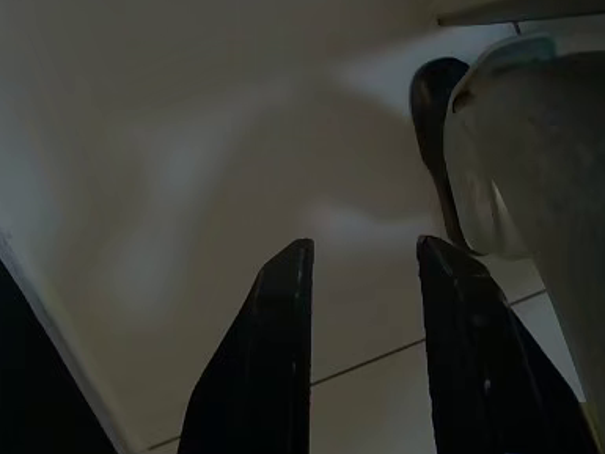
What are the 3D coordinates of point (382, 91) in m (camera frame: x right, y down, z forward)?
(0.075, -0.127, 0.592)

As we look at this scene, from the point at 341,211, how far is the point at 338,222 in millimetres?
11

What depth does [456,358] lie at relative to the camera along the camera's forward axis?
82 mm

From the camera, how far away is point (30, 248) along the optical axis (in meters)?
0.643

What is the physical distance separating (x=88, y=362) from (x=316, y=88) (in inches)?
14.05

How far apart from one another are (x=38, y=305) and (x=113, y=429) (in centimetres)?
14.9

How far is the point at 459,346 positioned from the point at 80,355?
638mm

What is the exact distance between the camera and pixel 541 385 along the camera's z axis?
0.241 ft

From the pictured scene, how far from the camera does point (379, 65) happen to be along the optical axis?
1.920 feet

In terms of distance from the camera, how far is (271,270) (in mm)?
94

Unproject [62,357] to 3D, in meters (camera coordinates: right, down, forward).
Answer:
(-0.244, 0.132, 0.670)

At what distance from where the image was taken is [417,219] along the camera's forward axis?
2.043 ft

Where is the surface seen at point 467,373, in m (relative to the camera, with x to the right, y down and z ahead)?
(0.020, 0.018, 0.077)

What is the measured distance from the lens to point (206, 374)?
0.079 metres

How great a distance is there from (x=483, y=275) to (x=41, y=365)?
649 mm

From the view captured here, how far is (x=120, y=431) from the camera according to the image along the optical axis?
67.8cm

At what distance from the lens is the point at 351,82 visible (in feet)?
1.939
